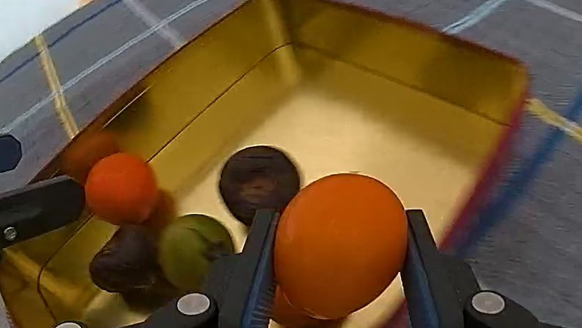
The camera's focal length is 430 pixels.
Give me the width of the orange fruit at pixel [342, 231], please. Tell me briefly.
About 32 mm.
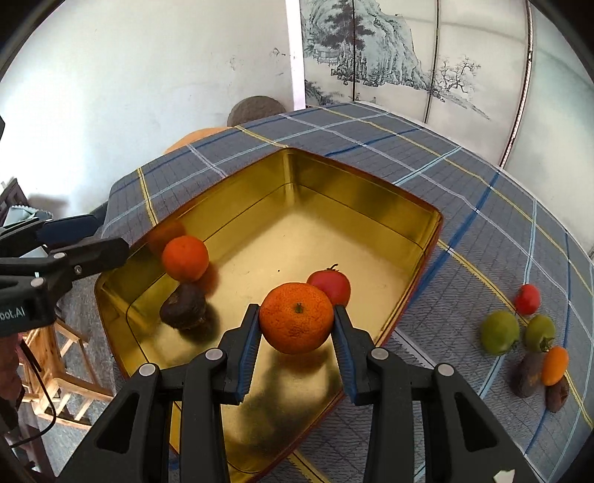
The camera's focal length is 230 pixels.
Give me the width of the orange at pixel [296, 312], please. Tell me briefly.
About 36 mm.
